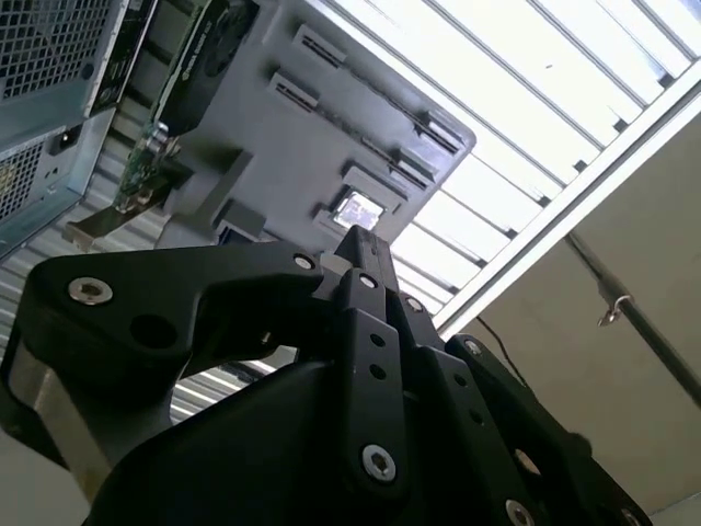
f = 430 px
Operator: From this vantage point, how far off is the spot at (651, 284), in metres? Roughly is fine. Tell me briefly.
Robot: Relative to the camera, the spot at (651, 284) sits at a depth of 1.25 m.
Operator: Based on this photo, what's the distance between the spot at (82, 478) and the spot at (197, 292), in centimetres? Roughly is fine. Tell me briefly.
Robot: The distance separating the spot at (82, 478) and the spot at (197, 292) is roughly 3 cm.
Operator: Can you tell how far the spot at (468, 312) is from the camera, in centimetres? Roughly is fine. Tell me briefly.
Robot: The z-distance from the camera to the spot at (468, 312) is 44 cm.
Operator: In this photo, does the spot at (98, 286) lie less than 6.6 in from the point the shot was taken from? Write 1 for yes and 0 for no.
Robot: 1
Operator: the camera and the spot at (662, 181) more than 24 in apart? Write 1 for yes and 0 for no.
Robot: 1
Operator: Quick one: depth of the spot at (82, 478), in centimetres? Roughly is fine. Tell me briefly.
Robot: From the lens, the spot at (82, 478) is about 6 cm away.
